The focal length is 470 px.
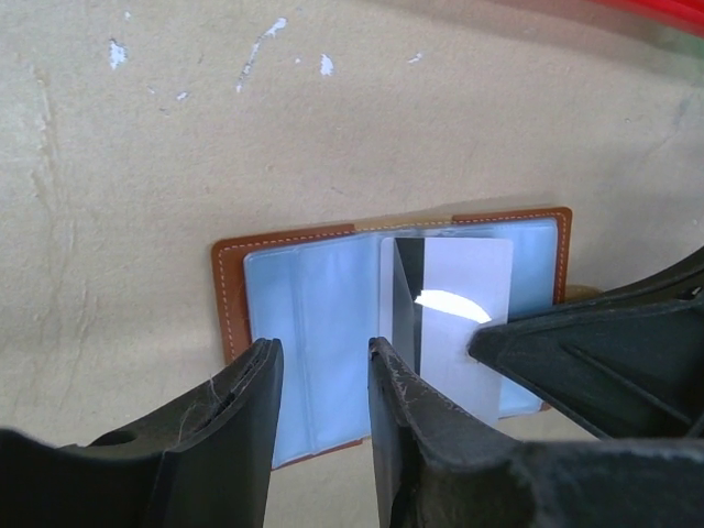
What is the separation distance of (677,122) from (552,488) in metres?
0.27

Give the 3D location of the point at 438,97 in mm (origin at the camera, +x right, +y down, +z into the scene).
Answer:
(35, -68, 194)

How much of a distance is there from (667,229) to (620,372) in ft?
0.40

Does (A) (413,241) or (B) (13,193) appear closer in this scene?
(B) (13,193)

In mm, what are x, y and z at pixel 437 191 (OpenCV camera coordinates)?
(37, -31, 204)

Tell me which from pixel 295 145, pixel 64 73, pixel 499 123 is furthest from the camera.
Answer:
pixel 499 123

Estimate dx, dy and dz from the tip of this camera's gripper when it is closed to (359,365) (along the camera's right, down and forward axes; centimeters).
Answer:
(1.2, 1.8, 5.6)

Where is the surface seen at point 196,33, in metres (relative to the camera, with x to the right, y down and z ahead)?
(-0.053, -0.078, 0.159)

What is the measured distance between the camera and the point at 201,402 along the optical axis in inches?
3.51

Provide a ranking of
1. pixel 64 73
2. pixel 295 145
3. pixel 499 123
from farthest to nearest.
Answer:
pixel 499 123, pixel 295 145, pixel 64 73

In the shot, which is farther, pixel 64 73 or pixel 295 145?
pixel 295 145

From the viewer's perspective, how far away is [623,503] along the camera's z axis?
30mm

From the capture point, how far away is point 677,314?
6.55 inches

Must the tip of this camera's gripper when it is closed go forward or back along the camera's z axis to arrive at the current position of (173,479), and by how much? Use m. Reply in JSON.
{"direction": "back", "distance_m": 0.094}

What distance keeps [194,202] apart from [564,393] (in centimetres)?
16.0

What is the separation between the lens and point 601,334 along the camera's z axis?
178 mm

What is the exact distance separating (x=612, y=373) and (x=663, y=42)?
0.16 m

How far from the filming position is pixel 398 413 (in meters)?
0.09

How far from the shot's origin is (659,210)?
0.822ft

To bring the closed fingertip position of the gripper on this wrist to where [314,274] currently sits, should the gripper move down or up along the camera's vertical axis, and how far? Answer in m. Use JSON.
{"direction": "up", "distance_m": 0.022}

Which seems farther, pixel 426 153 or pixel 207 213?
pixel 426 153

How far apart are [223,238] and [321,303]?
4.7 centimetres

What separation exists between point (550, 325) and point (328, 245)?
9.3cm

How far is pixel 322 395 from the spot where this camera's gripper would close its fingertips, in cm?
6.1

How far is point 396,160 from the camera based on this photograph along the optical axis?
0.19m

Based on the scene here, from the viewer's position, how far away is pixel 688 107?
0.787 feet

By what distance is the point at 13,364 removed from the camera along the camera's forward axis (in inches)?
6.45
